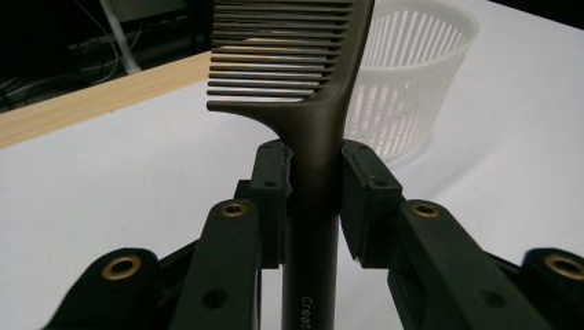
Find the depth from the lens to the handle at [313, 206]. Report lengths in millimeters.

Roughly 98mm.

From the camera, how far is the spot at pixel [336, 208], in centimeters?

Depth: 10.2cm.

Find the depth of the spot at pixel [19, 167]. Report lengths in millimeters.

It's about 245mm away.

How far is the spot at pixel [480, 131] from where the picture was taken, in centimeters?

About 28.0cm from the camera.

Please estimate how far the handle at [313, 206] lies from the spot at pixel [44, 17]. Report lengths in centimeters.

It's about 151.1cm.

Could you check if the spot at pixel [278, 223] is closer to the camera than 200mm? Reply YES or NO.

YES

